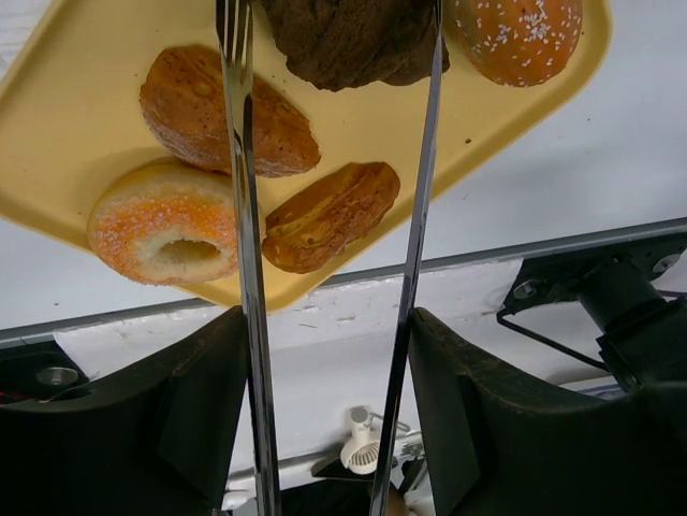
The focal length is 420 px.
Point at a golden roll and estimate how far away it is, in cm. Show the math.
Location: (327, 215)
Edge pixels: (268, 259), (394, 171)
Size in the image = sqrt((394 - 268)^2 + (259 - 171)^2) = 154 px
Actual size ≈ 10.2 cm
Depth = focal length * actual size / size in the image = 420 * 10.2 / 154 = 27.8 cm
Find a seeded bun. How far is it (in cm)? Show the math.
Location: (515, 32)
Edge pixels: (458, 43), (576, 43)
Size in the image = 576 - 458 = 118 px
Actual size ≈ 5.3 cm
Depth = focal length * actual size / size in the image = 420 * 5.3 / 118 = 18.9 cm
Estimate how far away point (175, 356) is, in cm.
9.5
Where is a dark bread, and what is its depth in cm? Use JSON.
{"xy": [344, 38], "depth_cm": 16.5}
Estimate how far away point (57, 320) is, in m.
0.320
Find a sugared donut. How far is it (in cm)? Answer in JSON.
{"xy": [161, 220], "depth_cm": 22.2}
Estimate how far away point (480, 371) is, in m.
0.086
